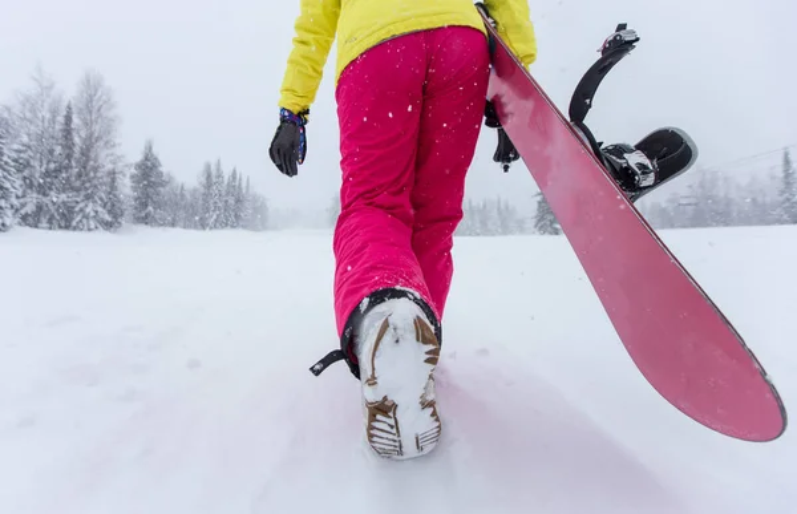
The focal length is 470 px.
**I want to know how far the pink snow pants at (405, 162) is from the snowboard boot at (399, 379). (Unit: millimetres) Leave out the unit.**
479

**Roughly how long would you say the snowboard boot at (399, 379) is? (Unit: millimetres) Leave out the unit.**
245

**Do you know how wide the snowboard boot at (399, 379) is? (Unit: millimetres) Leave out the unit.**
112

**How much distance separates the camera from the pink snow pants? (Unit: millimetres) Leave out the unit.**
1006

**Estimate how far from the lens the snowboard boot at (399, 379) is. (Unit: millimetres) Leave out the unit.**
723

